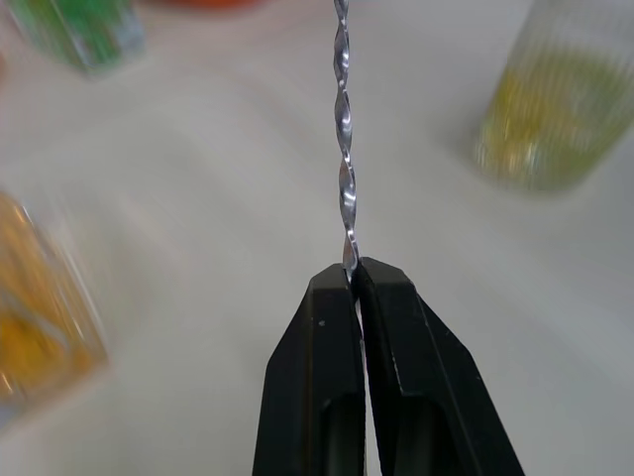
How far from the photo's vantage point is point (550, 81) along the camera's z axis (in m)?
0.178

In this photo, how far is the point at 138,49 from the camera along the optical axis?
0.302m

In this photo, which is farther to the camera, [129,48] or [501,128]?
[129,48]

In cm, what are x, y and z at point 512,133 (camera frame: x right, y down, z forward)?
(10.5, -5.4, 20.5)

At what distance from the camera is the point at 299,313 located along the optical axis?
2.91 inches

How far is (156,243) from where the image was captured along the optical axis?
8.08 inches

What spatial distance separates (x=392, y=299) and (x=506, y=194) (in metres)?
0.184

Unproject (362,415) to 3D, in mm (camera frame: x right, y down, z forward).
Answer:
(8, 28, 60)

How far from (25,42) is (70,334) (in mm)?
273

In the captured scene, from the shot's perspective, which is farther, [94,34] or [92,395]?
[94,34]

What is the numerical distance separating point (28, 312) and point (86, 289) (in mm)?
51

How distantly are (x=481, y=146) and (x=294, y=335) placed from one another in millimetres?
200

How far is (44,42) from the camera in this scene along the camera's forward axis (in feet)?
0.874

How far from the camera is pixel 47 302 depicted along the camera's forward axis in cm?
15.2

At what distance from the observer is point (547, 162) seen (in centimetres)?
20.2

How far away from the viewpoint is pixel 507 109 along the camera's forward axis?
0.661ft

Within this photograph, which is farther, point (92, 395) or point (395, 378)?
point (92, 395)
